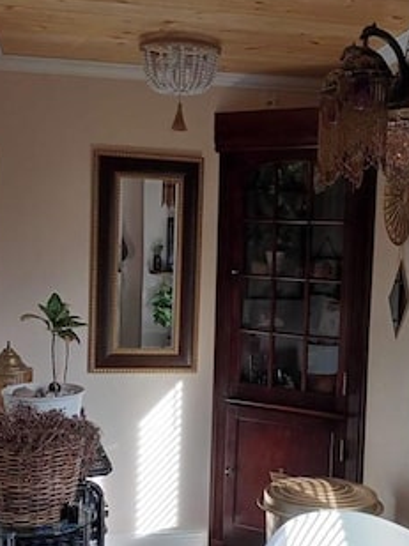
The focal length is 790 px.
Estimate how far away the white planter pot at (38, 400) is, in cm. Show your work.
Edges: (2, 400), (83, 400)
Physical size ≈ 29.5 cm
Size in pixels = 83 - 2 = 81 px
Depth = focal length * physical size / size in pixels = 790 * 29.5 / 81 = 287.7 cm
